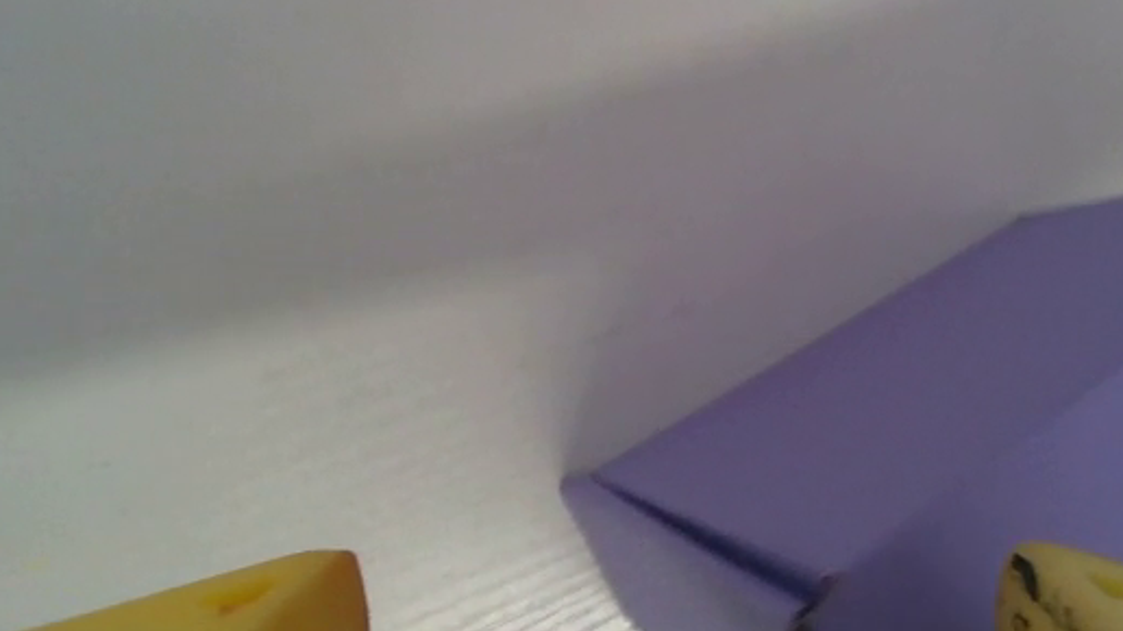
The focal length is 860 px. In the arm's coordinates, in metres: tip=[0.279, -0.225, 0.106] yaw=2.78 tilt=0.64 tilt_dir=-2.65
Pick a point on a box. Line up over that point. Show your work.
Box: at (1026, 405)
Going straight down, the gripper lands at: (484, 443)
Offset right in the image ≈ 0.057 m
Offset up in the image ≈ 0.015 m
Image right, in the arm's axes = (cos(yaw), sin(yaw)) = (cos(2.78), sin(2.78)) = (-0.935, 0.354)
Image up, in the arm's axes = (-sin(yaw), cos(yaw)) = (-0.354, -0.935)
Move = offset right × image right + offset up × image up = 0.057 × (-0.935, 0.354) + 0.015 × (-0.354, -0.935) = (-0.059, 0.006) m
Target = tip + move = (0.279, -0.225) + (-0.059, 0.006) = (0.220, -0.219) m
Length of the move = √((-0.059)² + 0.006²) = 0.059 m
Lined up already (within 0.02 m)? 0.059 ≥ 0.02, so no
